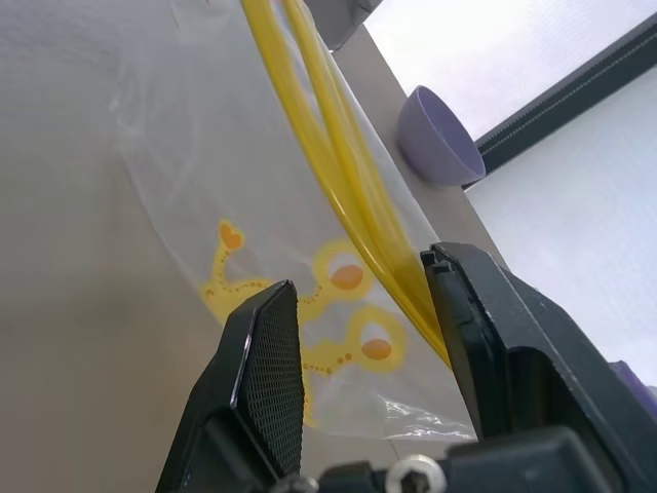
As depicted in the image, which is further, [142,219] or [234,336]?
[142,219]

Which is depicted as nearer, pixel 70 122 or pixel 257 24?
pixel 257 24

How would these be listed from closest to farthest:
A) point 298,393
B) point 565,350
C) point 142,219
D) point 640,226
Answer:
point 565,350, point 298,393, point 142,219, point 640,226

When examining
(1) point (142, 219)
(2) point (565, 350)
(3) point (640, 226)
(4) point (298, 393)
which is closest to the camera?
(2) point (565, 350)

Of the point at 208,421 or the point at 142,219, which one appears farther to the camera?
the point at 142,219

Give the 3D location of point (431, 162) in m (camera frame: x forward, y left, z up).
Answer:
(0.447, -0.119, 0.092)

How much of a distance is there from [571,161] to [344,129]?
0.772m

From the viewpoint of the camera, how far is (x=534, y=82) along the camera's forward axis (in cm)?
75.4

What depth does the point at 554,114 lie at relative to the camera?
72.2 cm

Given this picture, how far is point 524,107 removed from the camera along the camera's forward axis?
769 millimetres

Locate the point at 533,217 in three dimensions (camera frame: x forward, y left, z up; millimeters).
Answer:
(769, -400, 54)

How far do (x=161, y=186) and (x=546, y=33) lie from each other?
81.0 centimetres

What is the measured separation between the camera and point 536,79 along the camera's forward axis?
2.466 feet

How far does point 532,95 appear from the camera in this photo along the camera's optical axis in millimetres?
761

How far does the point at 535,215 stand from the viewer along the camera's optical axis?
0.764 m

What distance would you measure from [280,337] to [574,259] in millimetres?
785

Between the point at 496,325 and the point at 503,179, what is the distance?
803mm

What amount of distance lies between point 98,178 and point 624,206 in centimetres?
77.4

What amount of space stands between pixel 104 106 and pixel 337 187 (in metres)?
0.183

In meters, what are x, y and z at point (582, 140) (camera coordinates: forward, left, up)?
(0.703, -0.453, 0.185)

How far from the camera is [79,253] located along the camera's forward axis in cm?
17.1

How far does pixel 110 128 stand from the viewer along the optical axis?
0.209m

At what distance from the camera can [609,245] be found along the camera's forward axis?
68.3cm
